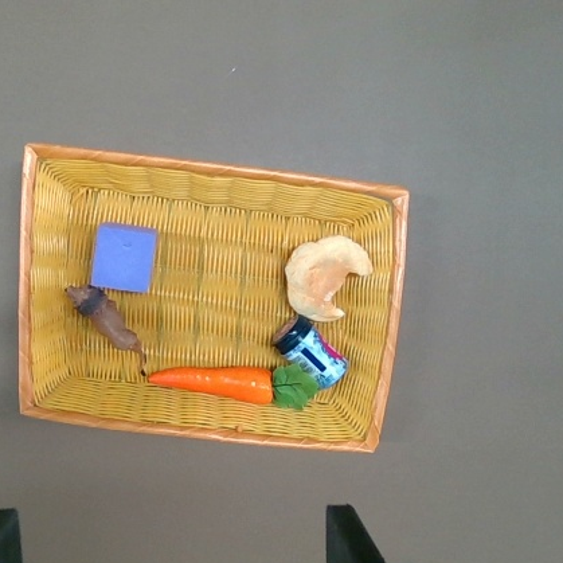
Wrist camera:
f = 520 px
Question: Across and up/down, how far is the cube from where the TCP is pointing?
Answer: 0.073 m left, 0.091 m up

Question: Tell me which way, left or right, the TCP should go for the carrot at x=243, y=383.
Answer: right

Question: How far forward until the jaws are level with the carrot at x=243, y=383?
Answer: 0.414 m

